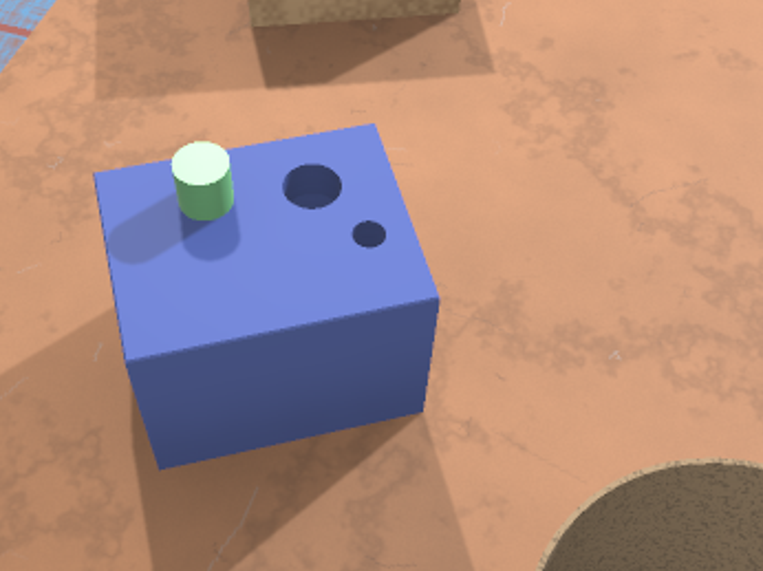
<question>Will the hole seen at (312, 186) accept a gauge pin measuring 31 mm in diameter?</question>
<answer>Nope</answer>
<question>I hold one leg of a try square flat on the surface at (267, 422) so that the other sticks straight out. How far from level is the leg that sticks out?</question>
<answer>0 degrees</answer>
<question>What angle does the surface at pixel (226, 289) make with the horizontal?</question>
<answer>0 degrees</answer>
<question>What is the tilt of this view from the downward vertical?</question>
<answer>36 degrees</answer>
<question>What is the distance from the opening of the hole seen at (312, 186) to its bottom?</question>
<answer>11 mm</answer>
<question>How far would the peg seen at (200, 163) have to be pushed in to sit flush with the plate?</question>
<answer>13 mm</answer>
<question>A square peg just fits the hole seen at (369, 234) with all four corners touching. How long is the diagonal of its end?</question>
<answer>8 mm</answer>
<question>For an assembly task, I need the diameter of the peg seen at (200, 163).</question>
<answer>14 mm</answer>
